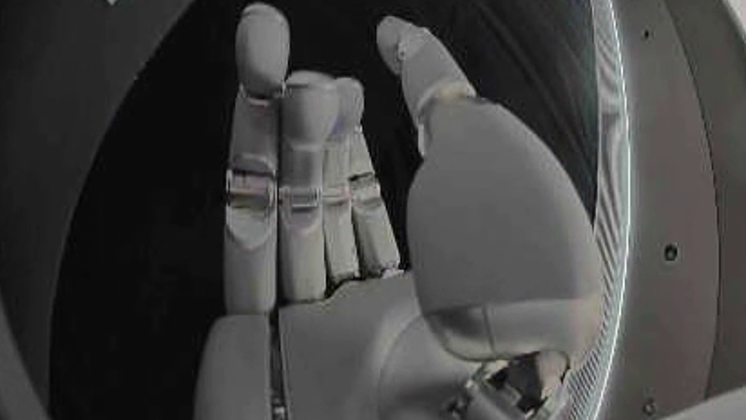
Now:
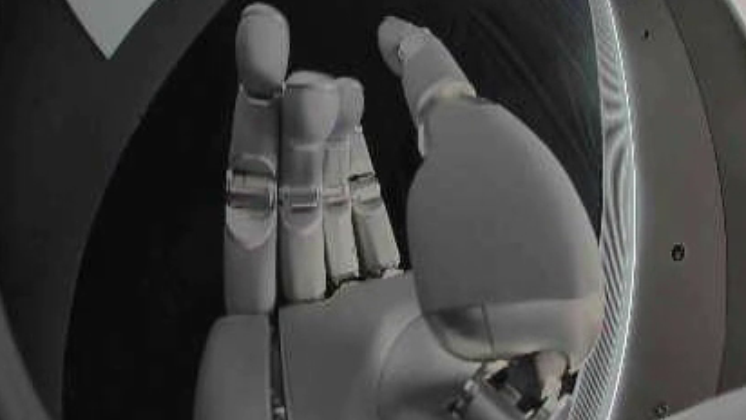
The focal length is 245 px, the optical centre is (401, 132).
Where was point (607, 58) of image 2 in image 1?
[606, 57]
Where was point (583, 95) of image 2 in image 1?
[583, 93]
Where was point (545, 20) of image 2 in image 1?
[547, 14]
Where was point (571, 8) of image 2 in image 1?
[572, 4]
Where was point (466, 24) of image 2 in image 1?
[467, 12]
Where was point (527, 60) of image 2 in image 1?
[527, 52]
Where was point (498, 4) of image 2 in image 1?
out of view
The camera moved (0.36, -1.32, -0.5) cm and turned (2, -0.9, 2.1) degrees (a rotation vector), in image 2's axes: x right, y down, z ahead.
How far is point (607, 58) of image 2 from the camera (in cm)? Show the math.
In image 1: (606, 57)
Lens distortion: too large to triangulate
Depth by eye: about 160.1 cm
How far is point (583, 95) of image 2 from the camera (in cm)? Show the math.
In image 1: (583, 93)
Lens distortion: too large to triangulate
Depth by eye: about 124.8 cm
